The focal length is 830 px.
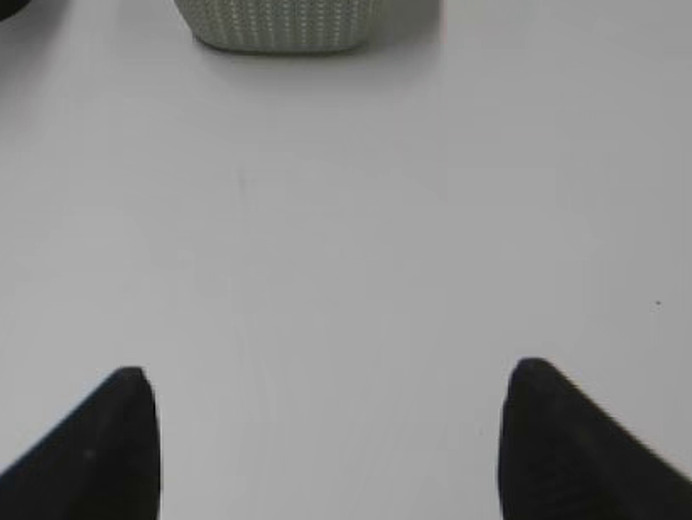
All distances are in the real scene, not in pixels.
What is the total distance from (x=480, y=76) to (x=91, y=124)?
229 mm

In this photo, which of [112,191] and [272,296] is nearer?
[272,296]

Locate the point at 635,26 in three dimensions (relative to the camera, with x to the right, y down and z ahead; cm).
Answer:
(18.2, -14.7, 52.4)

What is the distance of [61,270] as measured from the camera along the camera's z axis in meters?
0.410

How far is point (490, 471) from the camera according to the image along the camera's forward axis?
1.135 ft

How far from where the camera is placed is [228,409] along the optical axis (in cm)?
36.4

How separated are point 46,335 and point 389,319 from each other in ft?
0.526

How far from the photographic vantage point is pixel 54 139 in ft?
1.529

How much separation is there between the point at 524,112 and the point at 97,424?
1.361 ft

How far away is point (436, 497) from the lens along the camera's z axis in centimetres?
33.9

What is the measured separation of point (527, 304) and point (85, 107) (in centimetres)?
27.7

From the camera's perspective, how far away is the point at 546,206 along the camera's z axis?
43.4cm

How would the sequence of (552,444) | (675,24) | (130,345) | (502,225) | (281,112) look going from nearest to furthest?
(552,444)
(130,345)
(502,225)
(281,112)
(675,24)

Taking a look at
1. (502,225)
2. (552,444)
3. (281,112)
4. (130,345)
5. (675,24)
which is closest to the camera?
(552,444)

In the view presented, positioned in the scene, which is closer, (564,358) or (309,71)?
(564,358)

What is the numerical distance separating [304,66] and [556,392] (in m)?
0.422

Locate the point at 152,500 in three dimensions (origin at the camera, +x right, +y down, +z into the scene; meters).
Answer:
(-0.027, 0.033, 0.116)

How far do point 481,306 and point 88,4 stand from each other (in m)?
0.333

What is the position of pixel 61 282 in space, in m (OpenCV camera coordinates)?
(-0.139, 0.011, 0.406)

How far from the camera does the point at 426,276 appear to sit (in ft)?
1.336

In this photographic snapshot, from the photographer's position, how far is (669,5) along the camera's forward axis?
0.537 meters

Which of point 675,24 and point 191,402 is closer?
point 191,402

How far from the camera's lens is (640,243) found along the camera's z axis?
1.376 ft
